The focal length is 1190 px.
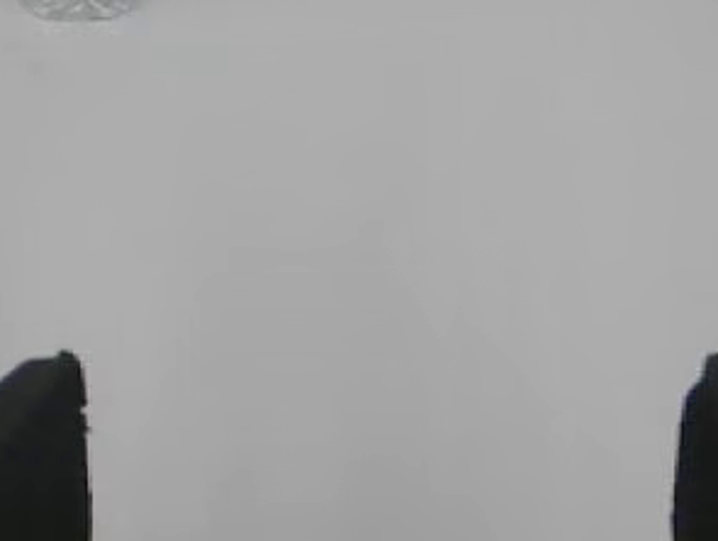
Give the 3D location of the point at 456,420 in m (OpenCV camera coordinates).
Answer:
(0.029, 0.045, 0.366)

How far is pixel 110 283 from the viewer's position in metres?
0.385

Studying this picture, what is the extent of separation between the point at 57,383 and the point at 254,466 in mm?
249

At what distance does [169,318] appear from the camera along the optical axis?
0.379 meters

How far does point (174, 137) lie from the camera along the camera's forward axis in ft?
1.370

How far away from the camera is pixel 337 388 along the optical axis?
0.369 metres

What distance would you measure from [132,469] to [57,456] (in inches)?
9.81

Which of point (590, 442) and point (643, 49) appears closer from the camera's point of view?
point (590, 442)

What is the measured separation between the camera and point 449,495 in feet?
1.157

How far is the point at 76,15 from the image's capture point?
1.439 feet

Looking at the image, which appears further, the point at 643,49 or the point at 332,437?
the point at 643,49

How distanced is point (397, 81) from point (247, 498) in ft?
0.545

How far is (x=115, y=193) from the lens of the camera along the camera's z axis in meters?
0.403

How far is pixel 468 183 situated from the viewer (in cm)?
41.4

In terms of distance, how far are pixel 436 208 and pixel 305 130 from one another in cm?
5.6

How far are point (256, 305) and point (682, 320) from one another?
5.42 inches

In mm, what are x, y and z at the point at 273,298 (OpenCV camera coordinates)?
(-27, 9, 385)

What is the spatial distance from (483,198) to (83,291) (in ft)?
0.447

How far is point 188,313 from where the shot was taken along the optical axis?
1.247 feet

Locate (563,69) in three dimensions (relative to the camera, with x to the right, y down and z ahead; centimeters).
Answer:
(7.7, -7.6, 44.4)
